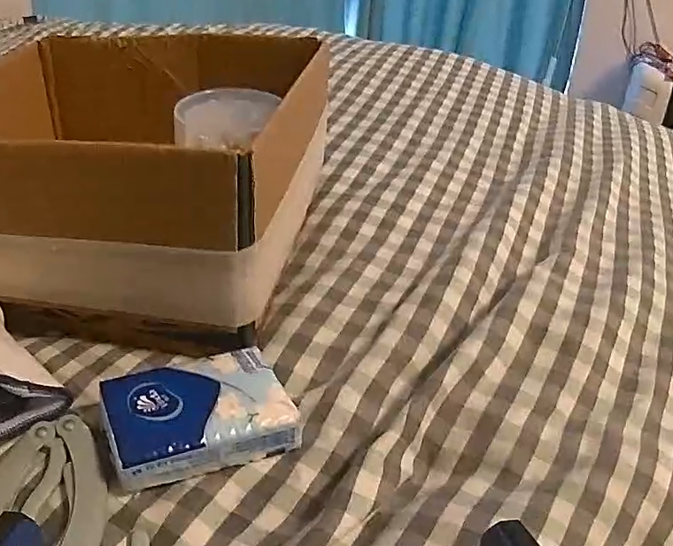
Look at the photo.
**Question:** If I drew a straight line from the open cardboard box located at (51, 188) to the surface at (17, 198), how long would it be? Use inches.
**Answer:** 0.8

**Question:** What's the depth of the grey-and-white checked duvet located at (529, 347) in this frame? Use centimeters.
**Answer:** 23.6

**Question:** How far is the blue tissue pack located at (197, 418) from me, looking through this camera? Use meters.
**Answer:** 0.184

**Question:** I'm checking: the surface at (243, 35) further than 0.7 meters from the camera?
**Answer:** no

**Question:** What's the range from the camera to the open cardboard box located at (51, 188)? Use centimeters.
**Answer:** 18.8

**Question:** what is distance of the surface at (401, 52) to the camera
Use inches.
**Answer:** 21.7

